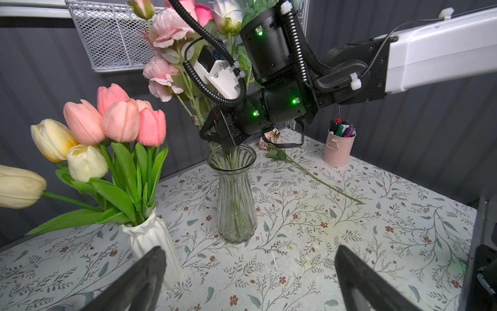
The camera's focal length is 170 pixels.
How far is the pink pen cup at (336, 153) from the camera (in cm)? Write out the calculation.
Actual span ~ 10.8 cm
Endpoints: (334, 165), (341, 137)
Span in the image = sqrt((341 - 334)**2 + (165 - 137)**2) = 29 px
Distance from the camera = focal length * actual span / span in the image = 170 * 10.8 / 29 = 63.3 cm
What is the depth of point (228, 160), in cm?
36.2
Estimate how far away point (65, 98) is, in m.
0.413
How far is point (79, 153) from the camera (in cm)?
19.1
